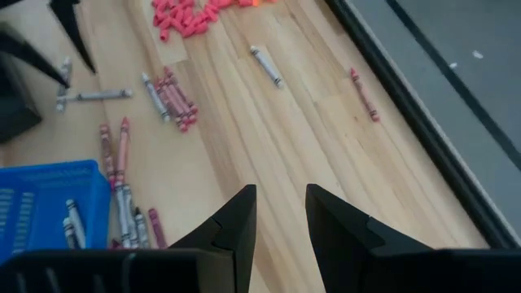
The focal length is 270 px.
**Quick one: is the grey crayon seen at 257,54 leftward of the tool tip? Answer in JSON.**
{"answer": true}

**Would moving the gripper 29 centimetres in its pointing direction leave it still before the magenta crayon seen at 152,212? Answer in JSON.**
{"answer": false}

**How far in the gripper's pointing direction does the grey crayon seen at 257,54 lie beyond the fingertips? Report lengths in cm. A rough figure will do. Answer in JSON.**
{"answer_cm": 34}

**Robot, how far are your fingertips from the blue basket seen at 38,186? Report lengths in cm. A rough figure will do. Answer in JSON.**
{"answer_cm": 34}

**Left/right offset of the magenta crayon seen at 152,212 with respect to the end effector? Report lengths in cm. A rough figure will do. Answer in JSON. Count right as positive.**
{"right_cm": -14}

